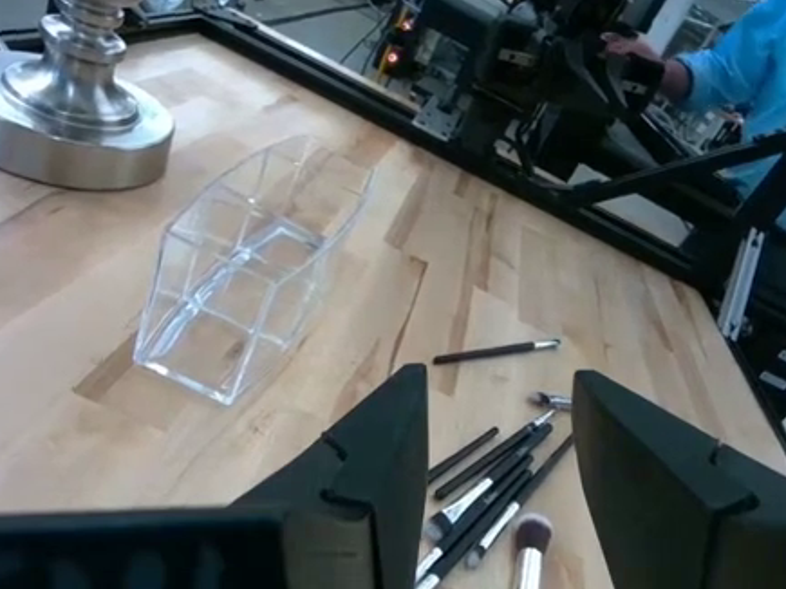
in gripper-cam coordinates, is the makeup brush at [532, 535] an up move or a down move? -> down
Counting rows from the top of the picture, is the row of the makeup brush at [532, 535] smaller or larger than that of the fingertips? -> larger
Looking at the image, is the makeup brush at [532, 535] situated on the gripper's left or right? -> right
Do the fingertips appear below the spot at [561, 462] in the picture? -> no
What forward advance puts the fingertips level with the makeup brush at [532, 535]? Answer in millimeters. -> 121 millimeters
